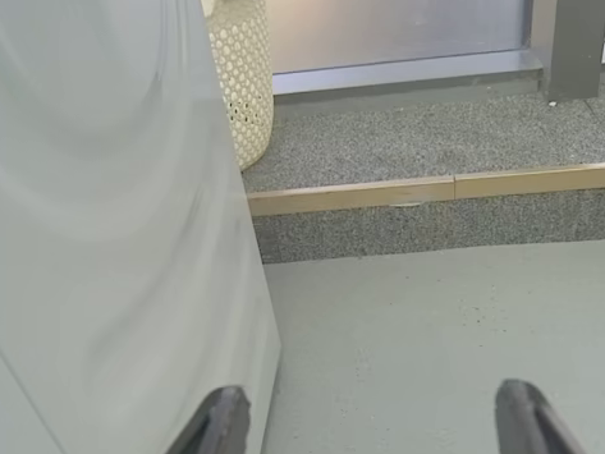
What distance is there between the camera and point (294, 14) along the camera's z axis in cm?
118.1

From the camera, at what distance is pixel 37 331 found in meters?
0.301

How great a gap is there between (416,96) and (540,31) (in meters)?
0.234

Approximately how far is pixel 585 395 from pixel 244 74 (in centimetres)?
62.0

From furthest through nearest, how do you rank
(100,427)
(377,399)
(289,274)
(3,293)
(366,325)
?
(289,274)
(366,325)
(377,399)
(100,427)
(3,293)

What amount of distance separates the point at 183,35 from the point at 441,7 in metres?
0.746

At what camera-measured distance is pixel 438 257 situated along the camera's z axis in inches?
37.65

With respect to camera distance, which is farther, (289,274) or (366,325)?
(289,274)

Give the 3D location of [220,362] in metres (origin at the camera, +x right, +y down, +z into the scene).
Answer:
(-0.074, 0.122, 0.563)

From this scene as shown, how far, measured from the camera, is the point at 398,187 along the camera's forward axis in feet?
3.029

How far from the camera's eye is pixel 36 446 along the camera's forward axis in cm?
28.8

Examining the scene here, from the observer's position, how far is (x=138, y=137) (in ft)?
1.425

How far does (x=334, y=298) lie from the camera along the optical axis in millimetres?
899

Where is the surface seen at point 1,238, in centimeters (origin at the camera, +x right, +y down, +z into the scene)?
(-12.8, 0.6, 28.4)

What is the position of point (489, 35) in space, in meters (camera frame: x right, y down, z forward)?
(0.341, -0.349, 1.170)

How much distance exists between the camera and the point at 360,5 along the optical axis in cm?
116.5

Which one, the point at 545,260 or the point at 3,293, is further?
the point at 545,260

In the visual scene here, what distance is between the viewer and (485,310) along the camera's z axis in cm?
83.2

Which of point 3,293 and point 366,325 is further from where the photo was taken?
point 366,325

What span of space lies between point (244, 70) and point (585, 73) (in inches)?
22.08

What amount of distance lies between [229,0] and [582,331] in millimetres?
611

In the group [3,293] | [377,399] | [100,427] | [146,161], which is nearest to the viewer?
[3,293]

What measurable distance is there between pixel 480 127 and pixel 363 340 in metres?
0.437
